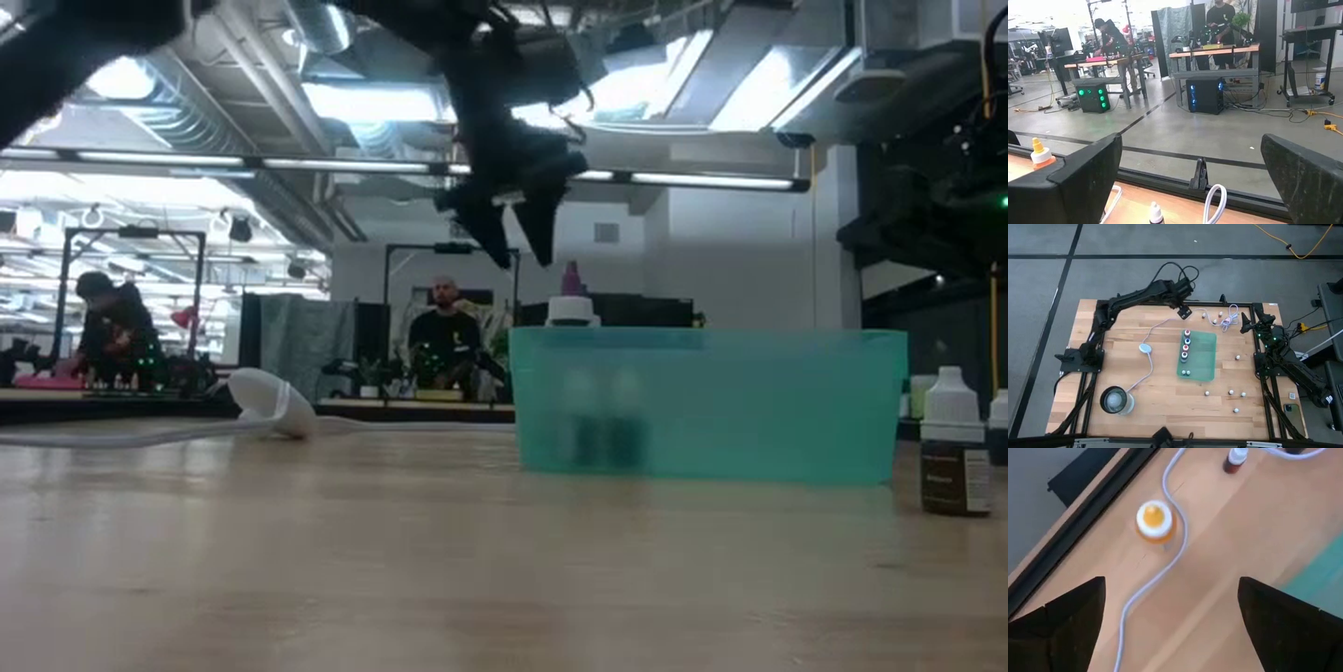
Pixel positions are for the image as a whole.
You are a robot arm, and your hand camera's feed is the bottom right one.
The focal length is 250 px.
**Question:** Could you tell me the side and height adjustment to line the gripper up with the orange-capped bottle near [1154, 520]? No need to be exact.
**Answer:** left by 1 cm; up by 1 cm

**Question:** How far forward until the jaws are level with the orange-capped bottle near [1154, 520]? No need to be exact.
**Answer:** about 8 cm

